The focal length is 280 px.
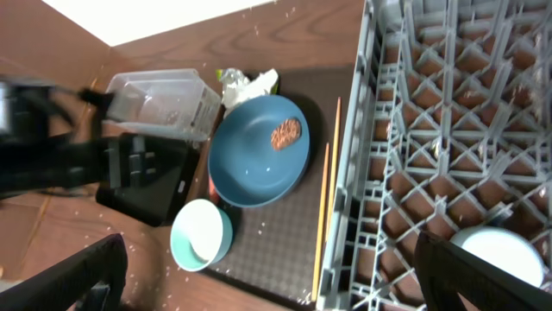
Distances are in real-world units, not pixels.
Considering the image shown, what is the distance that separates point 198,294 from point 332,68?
0.476 meters

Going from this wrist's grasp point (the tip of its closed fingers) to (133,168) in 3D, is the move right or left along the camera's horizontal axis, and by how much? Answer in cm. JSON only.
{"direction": "left", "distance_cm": 18.1}

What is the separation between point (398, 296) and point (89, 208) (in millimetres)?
769

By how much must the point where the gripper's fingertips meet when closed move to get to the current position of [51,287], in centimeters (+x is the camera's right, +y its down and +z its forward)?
(-4.9, -0.5, -3.3)

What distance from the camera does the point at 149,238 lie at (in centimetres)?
60.6

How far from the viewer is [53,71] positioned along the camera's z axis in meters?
0.864

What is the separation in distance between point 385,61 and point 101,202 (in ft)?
2.331

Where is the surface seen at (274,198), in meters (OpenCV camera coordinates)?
(0.002, 0.069, 0.437)

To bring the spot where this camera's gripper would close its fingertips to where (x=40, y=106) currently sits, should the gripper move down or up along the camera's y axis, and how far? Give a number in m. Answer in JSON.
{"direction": "up", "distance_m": 0.084}

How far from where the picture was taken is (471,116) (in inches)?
14.34

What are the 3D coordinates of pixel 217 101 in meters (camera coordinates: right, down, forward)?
(-0.122, -0.115, 0.615)

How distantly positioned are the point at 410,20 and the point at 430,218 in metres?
0.296

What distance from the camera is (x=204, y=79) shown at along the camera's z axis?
0.687 meters

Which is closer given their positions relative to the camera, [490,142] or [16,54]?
[490,142]

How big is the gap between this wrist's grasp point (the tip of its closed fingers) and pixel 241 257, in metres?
0.418

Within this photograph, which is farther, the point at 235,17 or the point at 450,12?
the point at 235,17

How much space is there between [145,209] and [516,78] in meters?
0.702

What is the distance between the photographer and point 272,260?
1.486 ft

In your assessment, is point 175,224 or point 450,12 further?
point 175,224

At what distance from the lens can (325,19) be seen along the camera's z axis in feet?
1.847

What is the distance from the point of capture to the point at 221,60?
681 millimetres

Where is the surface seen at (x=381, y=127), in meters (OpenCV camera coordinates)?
(0.169, -0.041, 0.435)

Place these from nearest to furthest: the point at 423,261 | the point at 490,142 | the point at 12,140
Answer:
the point at 423,261, the point at 12,140, the point at 490,142

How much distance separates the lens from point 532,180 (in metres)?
0.318

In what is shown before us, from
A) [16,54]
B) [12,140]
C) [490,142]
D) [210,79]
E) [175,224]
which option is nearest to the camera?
[12,140]

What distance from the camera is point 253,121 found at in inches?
21.42

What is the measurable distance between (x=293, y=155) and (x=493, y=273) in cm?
42.7
